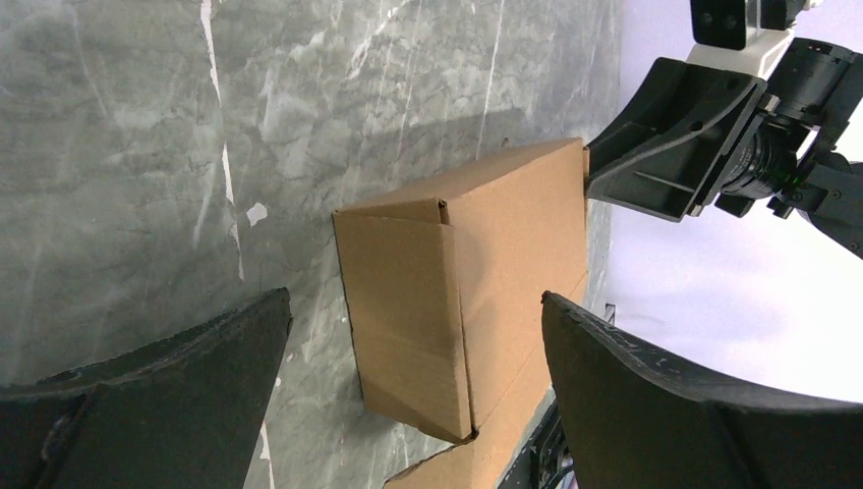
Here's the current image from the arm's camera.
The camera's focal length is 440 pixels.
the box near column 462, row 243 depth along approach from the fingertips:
16 millimeters
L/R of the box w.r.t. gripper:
right
